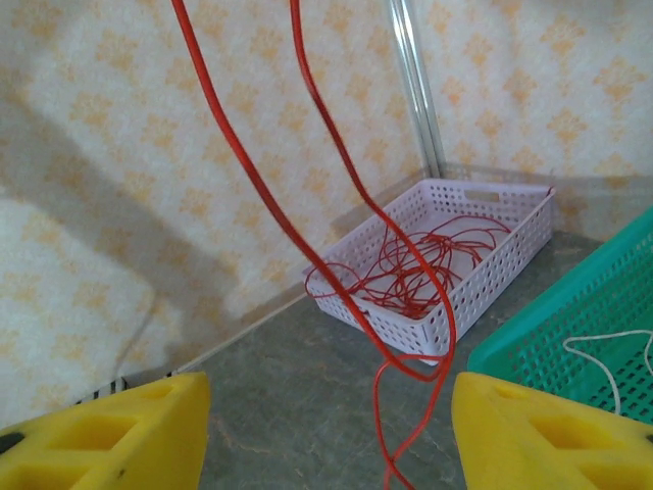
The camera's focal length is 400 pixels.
<question>quick check: the teal basket at (x=582, y=306) left or right of the tool tip</question>
<answer>Right</answer>
<question>Compute the distance along the gripper's forward axis from the finger tips to the teal basket at (x=582, y=306).</question>
<answer>Around 255 millimetres</answer>
